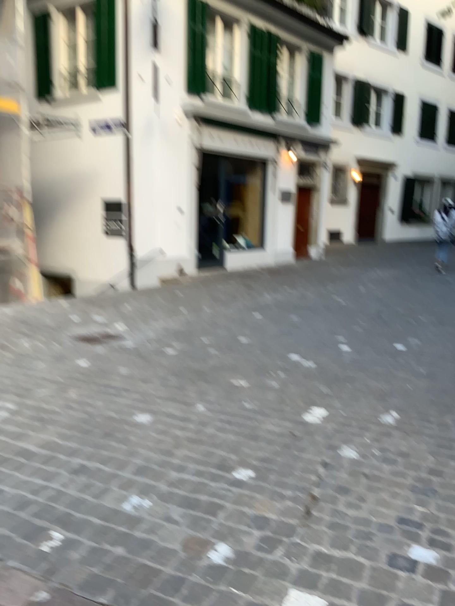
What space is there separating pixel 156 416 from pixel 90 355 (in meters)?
1.57

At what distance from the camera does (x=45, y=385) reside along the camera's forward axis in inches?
138

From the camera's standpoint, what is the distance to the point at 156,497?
2125 millimetres

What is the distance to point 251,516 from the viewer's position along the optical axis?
1.99 m

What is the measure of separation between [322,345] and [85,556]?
330cm

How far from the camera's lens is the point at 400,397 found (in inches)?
132

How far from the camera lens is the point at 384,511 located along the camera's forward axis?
203cm

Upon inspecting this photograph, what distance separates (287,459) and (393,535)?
67 centimetres

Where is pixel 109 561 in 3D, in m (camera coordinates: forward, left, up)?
(1.74, 0.41, -0.91)

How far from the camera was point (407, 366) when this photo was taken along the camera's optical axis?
409cm

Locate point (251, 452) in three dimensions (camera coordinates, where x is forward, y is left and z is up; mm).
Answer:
(2533, -123, -781)

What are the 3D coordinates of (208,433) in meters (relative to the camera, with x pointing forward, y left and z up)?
(2.75, 0.10, -0.75)

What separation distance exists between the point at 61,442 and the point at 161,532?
3.15ft

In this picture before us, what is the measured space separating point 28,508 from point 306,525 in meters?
1.11

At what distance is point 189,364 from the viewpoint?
4.09 metres

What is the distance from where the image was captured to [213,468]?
236 centimetres

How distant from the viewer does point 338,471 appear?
235 cm
